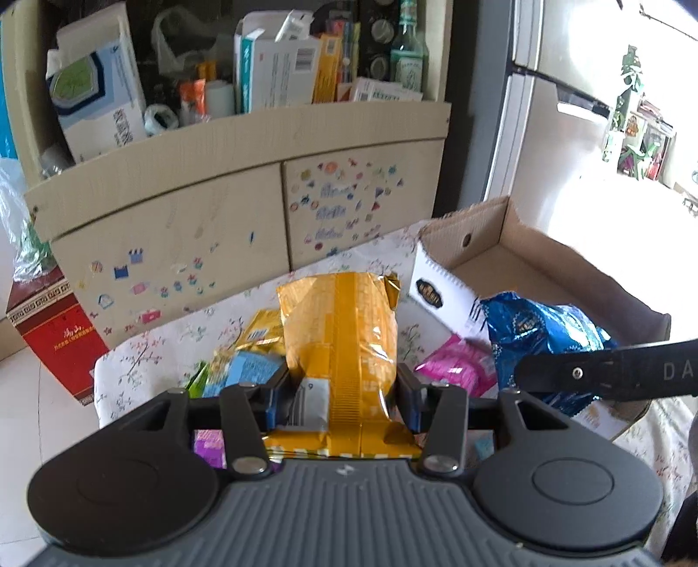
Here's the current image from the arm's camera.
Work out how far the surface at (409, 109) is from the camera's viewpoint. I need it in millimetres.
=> That's 372 mm.
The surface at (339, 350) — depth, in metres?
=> I'd estimate 0.118 m.
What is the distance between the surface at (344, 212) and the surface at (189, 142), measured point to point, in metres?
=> Somewhere around 0.218 m.
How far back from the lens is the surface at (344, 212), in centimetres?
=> 41.5 cm, roughly.
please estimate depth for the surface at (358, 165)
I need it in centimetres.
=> Maybe 38.4 cm.
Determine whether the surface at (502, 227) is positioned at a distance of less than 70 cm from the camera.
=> Yes
